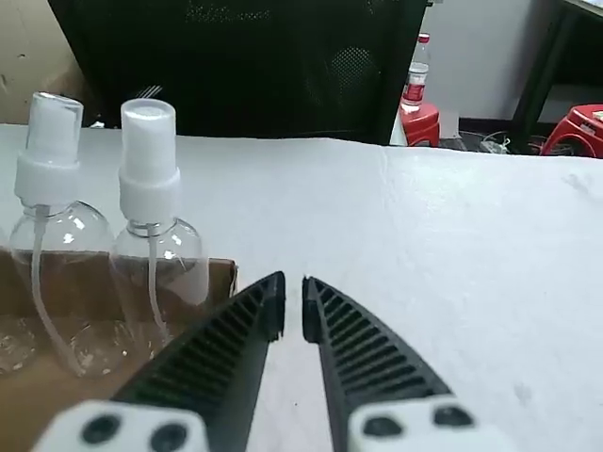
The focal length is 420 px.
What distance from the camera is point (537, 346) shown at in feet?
0.977

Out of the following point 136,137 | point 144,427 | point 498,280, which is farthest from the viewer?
point 498,280

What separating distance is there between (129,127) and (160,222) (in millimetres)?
42

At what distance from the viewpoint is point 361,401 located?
8.5cm

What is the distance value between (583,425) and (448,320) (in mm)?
97

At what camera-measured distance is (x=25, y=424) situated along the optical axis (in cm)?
23.0

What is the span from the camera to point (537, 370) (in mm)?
280

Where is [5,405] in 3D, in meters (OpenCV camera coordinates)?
(-0.171, 0.100, 0.236)

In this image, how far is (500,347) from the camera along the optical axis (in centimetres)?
29.3

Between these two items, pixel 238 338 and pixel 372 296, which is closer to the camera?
pixel 238 338

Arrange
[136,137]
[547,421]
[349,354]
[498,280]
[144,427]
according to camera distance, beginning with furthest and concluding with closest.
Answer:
[498,280]
[547,421]
[136,137]
[349,354]
[144,427]

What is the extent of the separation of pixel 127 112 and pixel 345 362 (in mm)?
116

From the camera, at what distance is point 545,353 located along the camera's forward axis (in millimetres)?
293

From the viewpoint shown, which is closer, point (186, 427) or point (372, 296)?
point (186, 427)

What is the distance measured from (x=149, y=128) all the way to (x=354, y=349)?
0.348 feet

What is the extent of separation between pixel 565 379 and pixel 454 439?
0.260 meters

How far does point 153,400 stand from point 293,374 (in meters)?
0.190

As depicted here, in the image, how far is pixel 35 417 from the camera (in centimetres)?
23.4

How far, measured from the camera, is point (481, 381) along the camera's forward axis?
268 mm

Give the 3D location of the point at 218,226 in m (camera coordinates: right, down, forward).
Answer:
(-0.078, 0.000, 0.364)

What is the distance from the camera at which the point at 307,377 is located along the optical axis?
0.264 metres

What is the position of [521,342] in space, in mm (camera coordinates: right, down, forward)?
(149, 81, 299)
